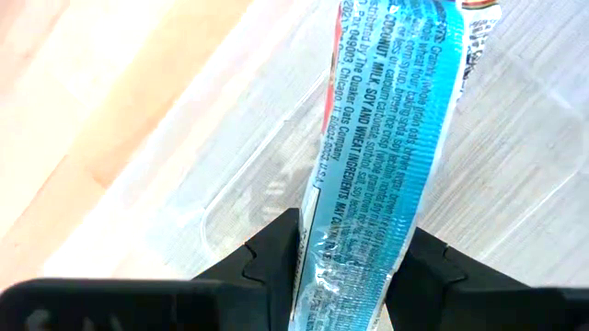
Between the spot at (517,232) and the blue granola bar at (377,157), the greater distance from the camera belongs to the spot at (517,232).
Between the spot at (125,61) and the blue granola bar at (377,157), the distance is 153 millimeters.
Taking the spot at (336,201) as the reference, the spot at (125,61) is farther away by 88 millimeters.
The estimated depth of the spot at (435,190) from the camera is 146 millimeters.
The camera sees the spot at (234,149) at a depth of 153 millimeters.
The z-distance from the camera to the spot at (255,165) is 152 millimeters.
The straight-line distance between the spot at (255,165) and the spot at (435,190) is 90 millimeters.
